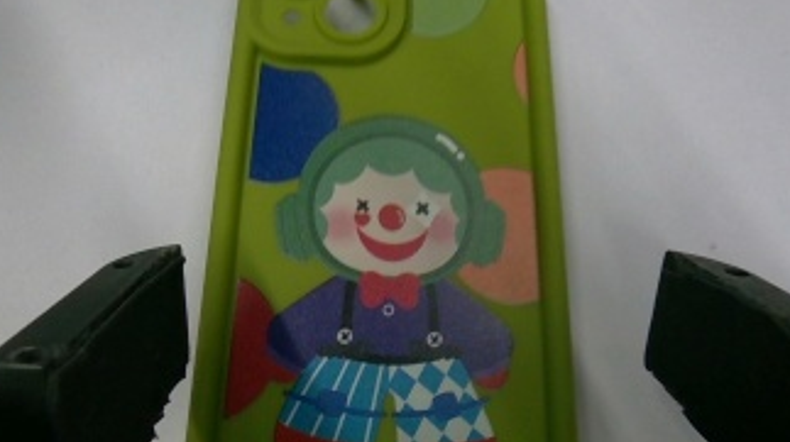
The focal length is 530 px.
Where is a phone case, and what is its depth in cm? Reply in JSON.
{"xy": [385, 394], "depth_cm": 10.6}
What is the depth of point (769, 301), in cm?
7.2
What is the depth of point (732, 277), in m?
0.08
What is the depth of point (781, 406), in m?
0.07
